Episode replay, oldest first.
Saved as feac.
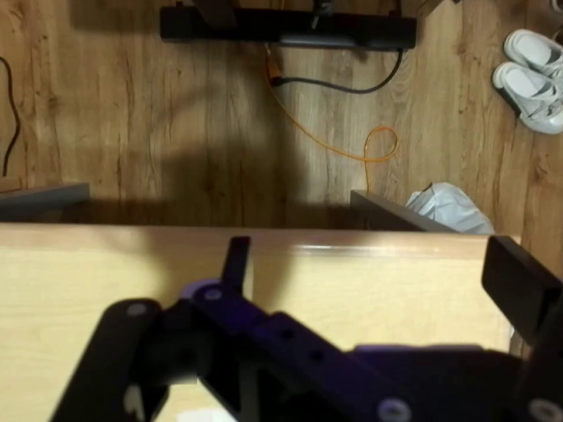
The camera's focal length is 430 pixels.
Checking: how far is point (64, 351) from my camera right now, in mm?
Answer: About 507 mm.
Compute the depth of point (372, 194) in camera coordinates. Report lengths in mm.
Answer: About 1182 mm.
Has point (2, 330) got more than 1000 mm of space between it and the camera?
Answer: No.
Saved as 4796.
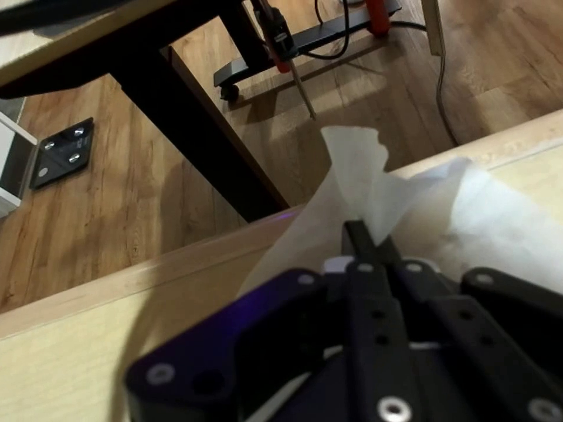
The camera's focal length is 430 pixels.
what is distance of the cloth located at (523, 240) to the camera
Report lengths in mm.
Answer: About 148 mm.
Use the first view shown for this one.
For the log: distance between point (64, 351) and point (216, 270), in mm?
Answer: About 203 mm.
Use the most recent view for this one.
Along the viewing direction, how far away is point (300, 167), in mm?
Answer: About 1254 mm.
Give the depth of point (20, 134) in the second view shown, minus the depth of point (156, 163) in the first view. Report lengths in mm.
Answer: 652 mm.
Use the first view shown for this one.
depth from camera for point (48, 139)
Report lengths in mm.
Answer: About 1246 mm.
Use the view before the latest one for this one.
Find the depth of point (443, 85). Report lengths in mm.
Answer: About 1226 mm.
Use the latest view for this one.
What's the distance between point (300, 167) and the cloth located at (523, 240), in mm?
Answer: About 1115 mm.
